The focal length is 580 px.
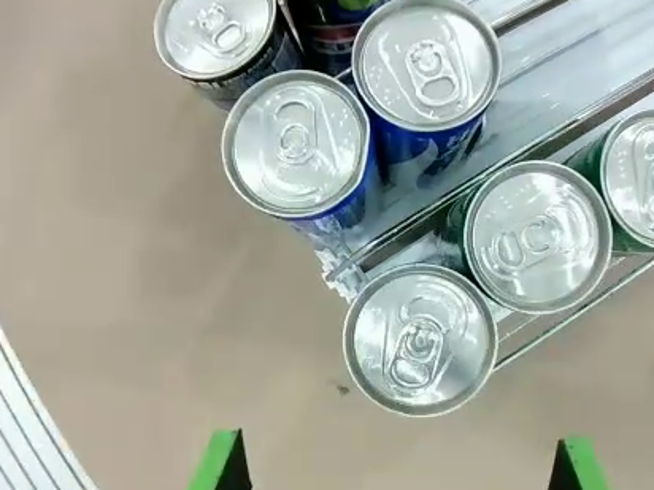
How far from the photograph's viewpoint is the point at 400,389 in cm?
18.7

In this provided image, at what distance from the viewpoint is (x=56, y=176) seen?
1.191 ft

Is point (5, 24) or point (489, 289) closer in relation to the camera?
point (489, 289)

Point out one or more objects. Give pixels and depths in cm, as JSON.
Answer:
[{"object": "dispenser", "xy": [643, 5], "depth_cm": 30.9}]

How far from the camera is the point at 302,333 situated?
1.098 ft

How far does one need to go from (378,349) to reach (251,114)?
0.303ft

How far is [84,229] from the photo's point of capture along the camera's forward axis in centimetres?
35.8

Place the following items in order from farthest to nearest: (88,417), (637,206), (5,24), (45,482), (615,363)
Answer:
(45,482) → (5,24) → (88,417) → (615,363) → (637,206)

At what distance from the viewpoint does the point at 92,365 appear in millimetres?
353

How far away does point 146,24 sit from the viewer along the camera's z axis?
1.178ft

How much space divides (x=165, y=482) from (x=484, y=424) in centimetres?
20.8

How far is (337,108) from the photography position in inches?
7.62

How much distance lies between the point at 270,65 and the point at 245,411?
0.681ft

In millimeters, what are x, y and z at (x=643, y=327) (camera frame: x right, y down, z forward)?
(190, 48, 306)

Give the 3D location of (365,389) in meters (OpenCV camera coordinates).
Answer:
(0.013, 0.049, 0.189)

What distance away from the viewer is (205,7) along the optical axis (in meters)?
0.220

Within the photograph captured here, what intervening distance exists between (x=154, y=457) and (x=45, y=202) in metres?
0.186

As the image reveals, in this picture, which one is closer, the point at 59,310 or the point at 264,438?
the point at 264,438
